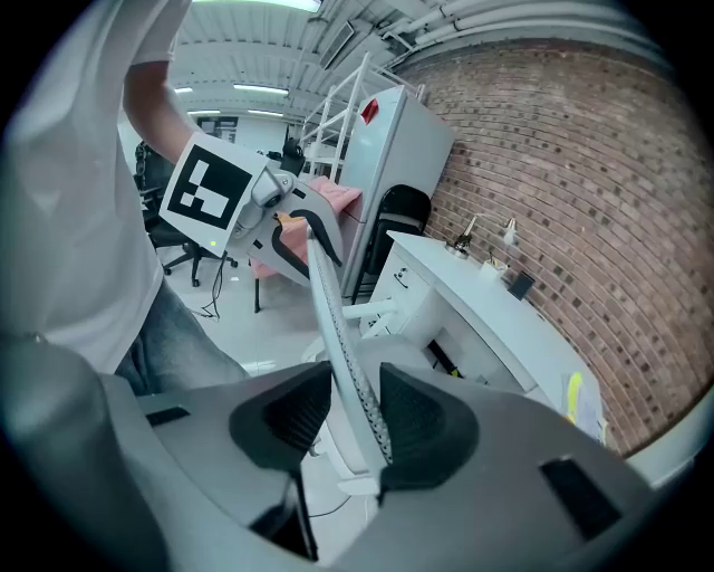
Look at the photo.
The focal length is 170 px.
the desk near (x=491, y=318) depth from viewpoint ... 43.6 cm
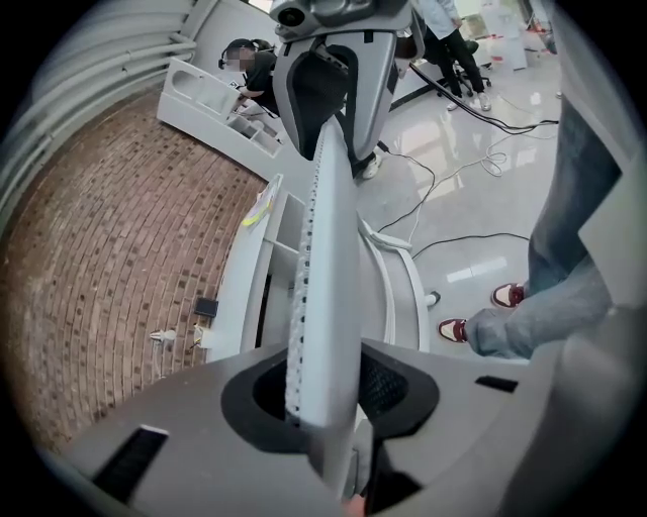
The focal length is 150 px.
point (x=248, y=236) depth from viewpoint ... 69.1 cm
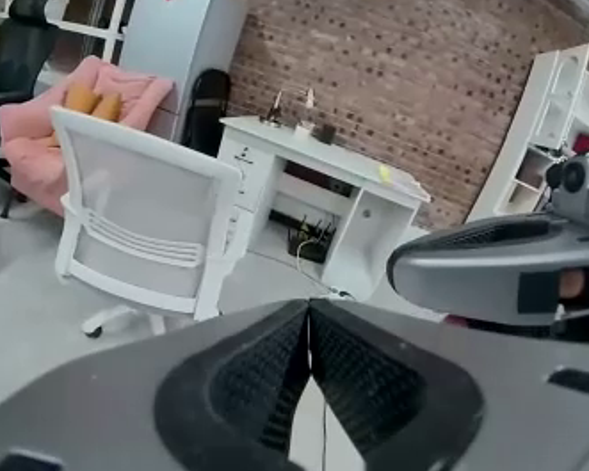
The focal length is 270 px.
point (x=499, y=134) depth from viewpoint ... 153.0 cm
